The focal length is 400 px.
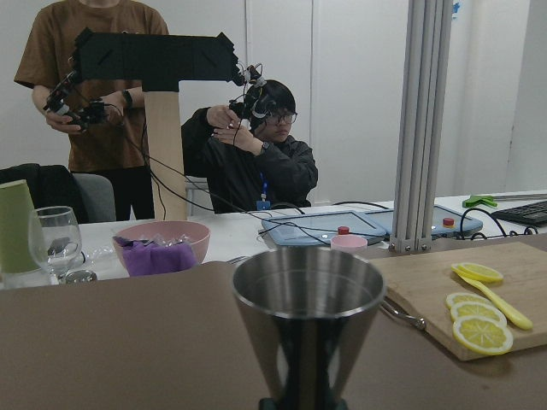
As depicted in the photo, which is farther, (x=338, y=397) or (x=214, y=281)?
(x=214, y=281)

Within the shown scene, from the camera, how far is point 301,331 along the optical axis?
103mm

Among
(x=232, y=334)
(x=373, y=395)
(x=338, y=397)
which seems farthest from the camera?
(x=232, y=334)

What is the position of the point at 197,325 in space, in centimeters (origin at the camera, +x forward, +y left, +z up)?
(47.3, 9.2, -14.0)

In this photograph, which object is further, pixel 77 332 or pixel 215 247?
pixel 215 247

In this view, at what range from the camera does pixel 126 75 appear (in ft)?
3.502

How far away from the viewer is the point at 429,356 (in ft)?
1.358

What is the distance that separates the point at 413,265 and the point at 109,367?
431 millimetres

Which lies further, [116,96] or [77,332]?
[116,96]

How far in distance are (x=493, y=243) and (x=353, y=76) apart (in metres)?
2.085

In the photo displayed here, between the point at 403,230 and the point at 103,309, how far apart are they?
0.478 m

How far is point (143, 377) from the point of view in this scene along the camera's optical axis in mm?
384

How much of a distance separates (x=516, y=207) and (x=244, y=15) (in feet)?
5.939

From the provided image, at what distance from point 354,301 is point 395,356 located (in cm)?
32.3

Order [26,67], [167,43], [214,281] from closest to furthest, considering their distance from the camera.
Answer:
[214,281] < [167,43] < [26,67]

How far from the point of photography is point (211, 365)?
401mm

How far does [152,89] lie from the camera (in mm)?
1096

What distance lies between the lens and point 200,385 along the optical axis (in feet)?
1.221

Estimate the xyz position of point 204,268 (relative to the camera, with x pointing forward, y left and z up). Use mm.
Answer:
(621, 108, -96)

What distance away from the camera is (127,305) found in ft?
1.700

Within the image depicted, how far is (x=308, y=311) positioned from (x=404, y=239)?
576mm

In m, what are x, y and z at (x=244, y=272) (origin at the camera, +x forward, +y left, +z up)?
(0.129, 0.009, -0.021)

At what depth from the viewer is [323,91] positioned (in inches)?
101.63
